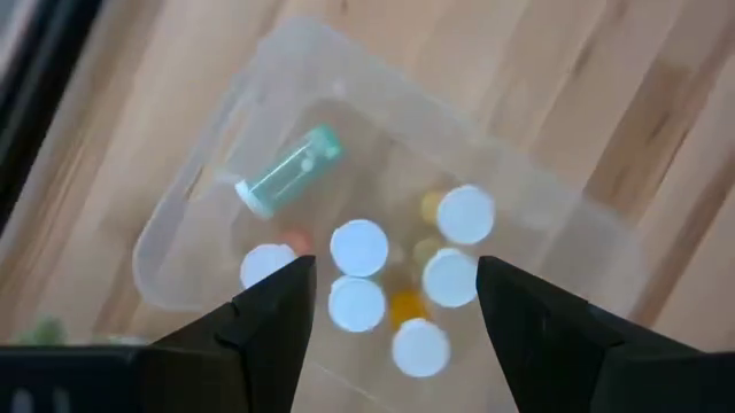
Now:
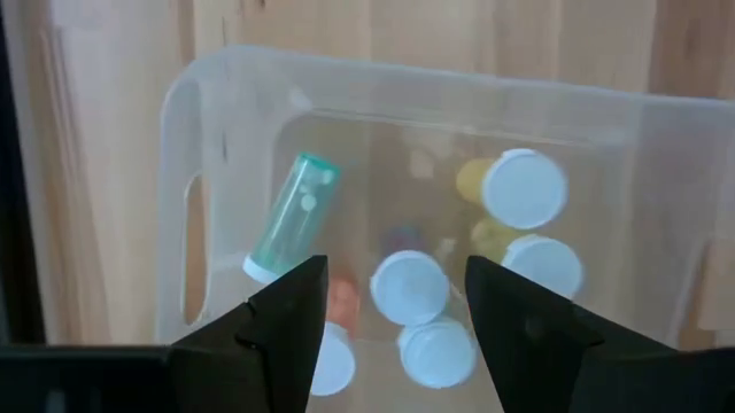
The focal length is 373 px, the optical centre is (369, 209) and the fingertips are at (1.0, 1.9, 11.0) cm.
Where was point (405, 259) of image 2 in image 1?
[365, 224]
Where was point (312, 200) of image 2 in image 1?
[311, 164]
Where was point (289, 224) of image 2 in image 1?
[287, 172]
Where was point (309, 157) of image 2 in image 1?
[325, 131]
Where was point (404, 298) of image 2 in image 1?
[352, 253]
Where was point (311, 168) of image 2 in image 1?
[324, 139]
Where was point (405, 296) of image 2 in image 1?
[353, 252]
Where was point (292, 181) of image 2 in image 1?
[303, 143]
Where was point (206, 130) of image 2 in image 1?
[258, 75]
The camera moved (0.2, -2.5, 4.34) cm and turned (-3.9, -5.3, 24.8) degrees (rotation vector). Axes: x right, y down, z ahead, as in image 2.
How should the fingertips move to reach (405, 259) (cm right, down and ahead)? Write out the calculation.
In image 1: (365, 224)
Lens distortion: small
With the camera's turn undone = (365, 224) rotated by (3.9, 5.3, -24.8) degrees = (400, 192)
Disparity in y = 192 - 259 = -67 px
Pixels from centre = 192 - 209 = -17 px
Depth = (focal length · move down - pixels from centre · move ahead) / disparity = (373 · (-2.5) - (-17) · 4.34) / (-67) = (-932.5 - (-73.78)) / (-67) = -858.72 / (-67) = 12.8 cm
Right of the camera = (x - centre x) · depth / focal length = (405 - 369) · 12.8 / 373 = 1.2 cm
Down from the camera = (y - centre y) · depth / focal length = (259 - 209) · 12.8 / 373 = 1.7 cm
Offset = (right, down, depth) - fingertips = (1.2, 1.7, 12.8) - (1.0, 1.9, 11.0) = (0.2, -0.2, 1.8) cm
Between the fingers? no
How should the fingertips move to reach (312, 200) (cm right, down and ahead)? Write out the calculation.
In image 1: (311, 164)
Lens distortion: small
With the camera's turn undone = (311, 164) rotated by (3.9, 5.3, -24.8) degrees = (326, 161)
Disparity in y = 161 - 200 = -39 px
Pixels from centre = 161 - 209 = -48 px
Depth = (focal length · move down - pixels from centre · move ahead) / disparity = (373 · (-2.5) - (-48) · 4.34) / (-39) = (-932.5 - (-208.32)) / (-39) = -724.18 / (-39) = 18.6 cm
Right of the camera = (x - centre x) · depth / focal length = (312 - 369) · 18.6 / 373 = -2.8 cm
Down from the camera = (y - centre y) · depth / focal length = (200 - 209) · 18.6 / 373 = -0.4 cm
Offset = (right, down, depth) - fingertips = (-2.8, -0.4, 18.6) - (1.0, 1.9, 11.0) = (-3.8, -2.3, 7.6) cm
Between the fingers? no
